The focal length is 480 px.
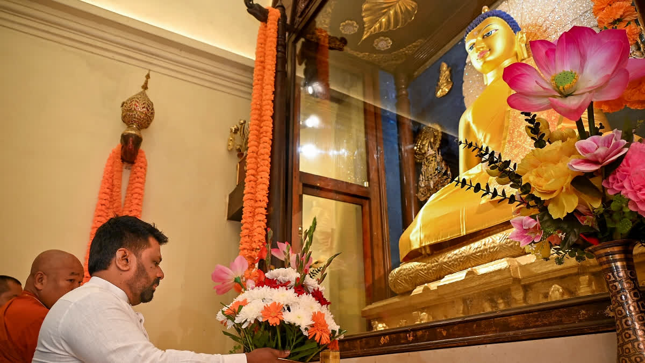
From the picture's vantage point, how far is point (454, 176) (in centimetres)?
301

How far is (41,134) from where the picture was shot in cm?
358

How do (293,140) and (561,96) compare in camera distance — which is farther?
(293,140)

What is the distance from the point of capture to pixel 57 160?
3578mm

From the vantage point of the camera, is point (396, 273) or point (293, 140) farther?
point (293, 140)

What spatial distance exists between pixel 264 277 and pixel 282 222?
60.6 inches

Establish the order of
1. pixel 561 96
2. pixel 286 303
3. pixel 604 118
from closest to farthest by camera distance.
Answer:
pixel 561 96 < pixel 286 303 < pixel 604 118

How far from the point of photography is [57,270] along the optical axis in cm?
232

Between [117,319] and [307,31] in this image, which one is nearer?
[117,319]

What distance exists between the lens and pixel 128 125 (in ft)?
12.6

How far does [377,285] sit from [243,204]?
1.17m

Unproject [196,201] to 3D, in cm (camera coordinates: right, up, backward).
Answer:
(-106, -17, -402)

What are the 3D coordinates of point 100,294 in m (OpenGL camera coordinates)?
(-0.62, -0.32, -1.33)

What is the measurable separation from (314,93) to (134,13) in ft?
6.32

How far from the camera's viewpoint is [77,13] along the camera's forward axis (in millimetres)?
3990

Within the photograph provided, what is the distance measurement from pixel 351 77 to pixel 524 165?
269cm

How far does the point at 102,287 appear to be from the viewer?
1.44 m

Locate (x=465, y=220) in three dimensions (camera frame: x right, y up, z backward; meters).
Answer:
(0.72, -0.20, -2.39)

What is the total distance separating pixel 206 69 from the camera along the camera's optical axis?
447 cm

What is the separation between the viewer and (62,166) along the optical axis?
141 inches

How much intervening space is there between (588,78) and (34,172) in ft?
11.8

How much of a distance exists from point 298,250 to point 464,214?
1.16 metres

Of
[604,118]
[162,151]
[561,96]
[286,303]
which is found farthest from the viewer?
[162,151]
